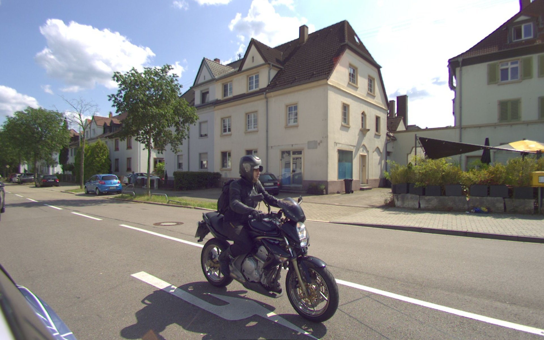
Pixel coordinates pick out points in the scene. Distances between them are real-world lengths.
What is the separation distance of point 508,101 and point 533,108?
1574 mm

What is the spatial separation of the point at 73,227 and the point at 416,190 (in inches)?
471

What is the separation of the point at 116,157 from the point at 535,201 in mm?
45891

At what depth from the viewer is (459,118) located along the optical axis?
77.4 feet

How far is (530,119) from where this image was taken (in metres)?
20.8

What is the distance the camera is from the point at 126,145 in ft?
131

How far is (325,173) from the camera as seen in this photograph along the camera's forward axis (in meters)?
18.1

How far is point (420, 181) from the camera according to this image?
37.2 feet

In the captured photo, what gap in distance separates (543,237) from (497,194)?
13.4 ft

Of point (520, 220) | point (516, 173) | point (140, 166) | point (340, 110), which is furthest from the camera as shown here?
point (140, 166)

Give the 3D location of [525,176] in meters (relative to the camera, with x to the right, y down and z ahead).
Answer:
(8.72, 0.24, 9.58)

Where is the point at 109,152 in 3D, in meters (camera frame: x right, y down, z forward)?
(-24.55, -2.54, 43.91)

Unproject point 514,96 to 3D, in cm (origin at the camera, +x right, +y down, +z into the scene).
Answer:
(1871, -535, 2142)

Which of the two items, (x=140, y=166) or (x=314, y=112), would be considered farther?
(x=140, y=166)

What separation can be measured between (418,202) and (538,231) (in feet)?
14.5

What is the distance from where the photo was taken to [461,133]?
2341cm

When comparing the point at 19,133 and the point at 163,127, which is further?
the point at 19,133

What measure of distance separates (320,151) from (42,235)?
14767mm

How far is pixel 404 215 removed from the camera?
9.85m

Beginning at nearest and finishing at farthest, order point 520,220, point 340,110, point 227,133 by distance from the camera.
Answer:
point 520,220
point 340,110
point 227,133

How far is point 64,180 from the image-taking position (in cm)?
4782

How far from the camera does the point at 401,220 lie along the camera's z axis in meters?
8.82

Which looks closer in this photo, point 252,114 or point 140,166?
point 252,114
